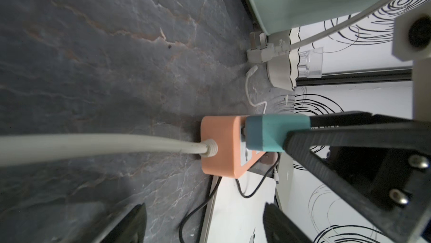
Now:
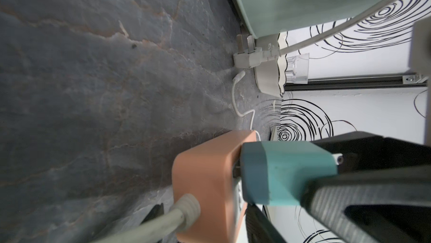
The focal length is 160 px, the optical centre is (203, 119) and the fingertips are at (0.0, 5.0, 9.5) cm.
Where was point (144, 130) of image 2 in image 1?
[176, 112]
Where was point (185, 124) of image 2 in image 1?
[205, 111]
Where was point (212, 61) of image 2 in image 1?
[228, 57]
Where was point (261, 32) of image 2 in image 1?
[273, 29]
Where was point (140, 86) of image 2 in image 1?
[174, 78]
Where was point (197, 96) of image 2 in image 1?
[216, 87]
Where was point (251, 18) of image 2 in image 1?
[263, 17]
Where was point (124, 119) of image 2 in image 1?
[163, 103]
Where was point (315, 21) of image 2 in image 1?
[324, 17]
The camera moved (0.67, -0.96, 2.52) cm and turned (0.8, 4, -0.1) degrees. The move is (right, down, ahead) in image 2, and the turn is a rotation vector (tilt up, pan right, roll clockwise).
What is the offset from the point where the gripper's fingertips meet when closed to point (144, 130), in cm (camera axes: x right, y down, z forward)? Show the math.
In image 1: (176, 112)
Lens distortion: small
Corrected for the turn = (176, 112) rotated by (-0.8, -4, 0.1) degrees = (164, 114)
Parallax in x = 164 - 144 = 20 px
Pixels from centre = 164 - 203 = -39 px
Depth = (focal length · move right - pixels from centre · move ahead) / parallax = (160 · 0.67 - (-39) · 2.52) / 20 = (107.2 - (-98.28)) / 20 = 205.48 / 20 = 10.3 cm
Right of the camera = (x - centre x) · depth / focal length = (144 - 203) · 10.3 / 160 = -3.8 cm
Down from the camera = (y - centre y) · depth / focal length = (130 - 119) · 10.3 / 160 = 0.7 cm
Offset = (right, down, depth) - fingertips = (-3.8, 0.7, 10.3) - (0.0, 5.0, 9.5) = (-3.8, -4.3, 0.8) cm
Is that point where the fingertips would close? no
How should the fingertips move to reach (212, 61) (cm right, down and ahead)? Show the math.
In image 1: (228, 57)
Lens distortion: small
Corrected for the turn = (228, 57) rotated by (-0.8, -4, 0.1) degrees = (217, 60)
Parallax in x = 217 - 212 = 5 px, too small to triangulate
Depth by eye ≈ 17.0 cm
Right of the camera ≈ 0.9 cm
Down from the camera ≈ -5.8 cm
Offset = (right, down, depth) - fingertips = (0.9, -5.8, 17.0) - (0.0, 5.0, 9.5) = (0.9, -10.8, 7.5) cm
Is that point where the fingertips would close? no
